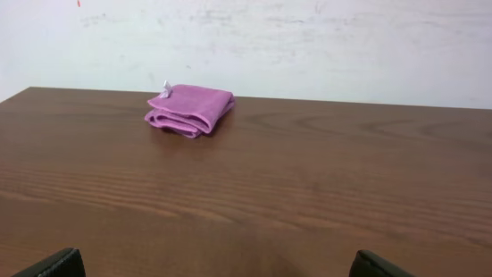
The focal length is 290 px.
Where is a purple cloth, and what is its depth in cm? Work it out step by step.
Position in the image: (187, 113)
Opposite edges: (150, 104), (222, 116)
Apparent span = sqrt((222 - 150)^2 + (116 - 104)^2) = 73 px
True span: about 11.8 cm
Distance from the camera = focal length * true span / apparent span = 290 * 11.8 / 73 = 46.9 cm
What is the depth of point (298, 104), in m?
0.577
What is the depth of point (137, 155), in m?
0.434
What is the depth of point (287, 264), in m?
0.277
